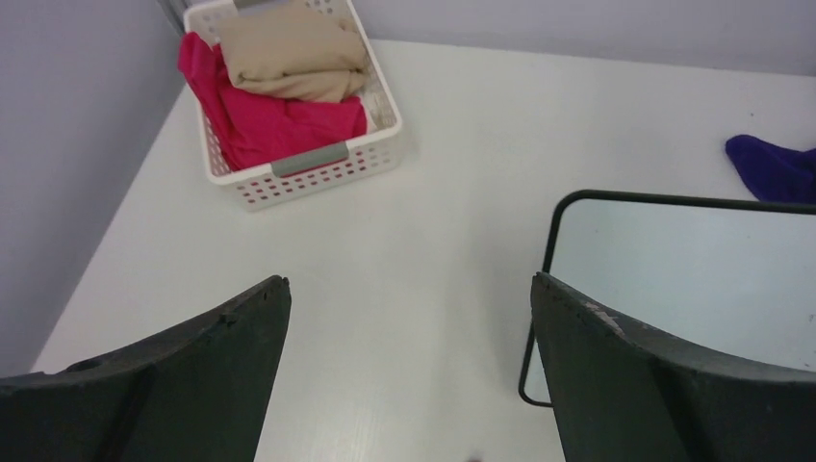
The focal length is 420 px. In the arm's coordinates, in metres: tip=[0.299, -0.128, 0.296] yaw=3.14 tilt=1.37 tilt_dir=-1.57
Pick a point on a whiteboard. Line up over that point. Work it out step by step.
Whiteboard: at (698, 265)
Spot straight below the gripper: (422, 389)
Offset right in the picture ≈ 0.193 m
Offset up in the picture ≈ 0.056 m
Picture right, in the arm's axes = (cos(yaw), sin(yaw)) = (cos(3.14), sin(3.14)) = (-1.000, 0.002)
Picture up, in the arm's axes = (-sin(yaw), cos(yaw)) = (-0.002, -1.000)
Move = offset right × picture right + offset up × picture up = 0.193 × (-1.000, 0.002) + 0.056 × (-0.002, -1.000) = (-0.193, -0.056) m
New position = tip + move = (0.299, -0.128) + (-0.193, -0.056) = (0.106, -0.184) m
Length of the move = √((-0.193)² + (-0.056)²) = 0.201 m
Already lined up (within 0.02 m)? 0.201 ≥ 0.02, so no
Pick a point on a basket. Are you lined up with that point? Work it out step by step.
Basket: at (332, 166)
Spot straight below the gripper: (422, 389)
Offset right in the picture ≈ -0.094 m
Offset up in the picture ≈ 0.227 m
Picture right, in the arm's axes = (cos(yaw), sin(yaw)) = (cos(3.14), sin(3.14)) = (-1.000, 0.002)
Picture up, in the arm's axes = (-sin(yaw), cos(yaw)) = (-0.002, -1.000)
Move = offset right × picture right + offset up × picture up = -0.094 × (-1.000, 0.002) + 0.227 × (-0.002, -1.000) = (0.094, -0.227) m
New position = tip + move = (0.299, -0.128) + (0.094, -0.227) = (0.393, -0.355) m
Length of the move = √(0.094² + (-0.227)²) = 0.246 m
Lined up (within 0.02 m)? 0.246 ≥ 0.02, so no
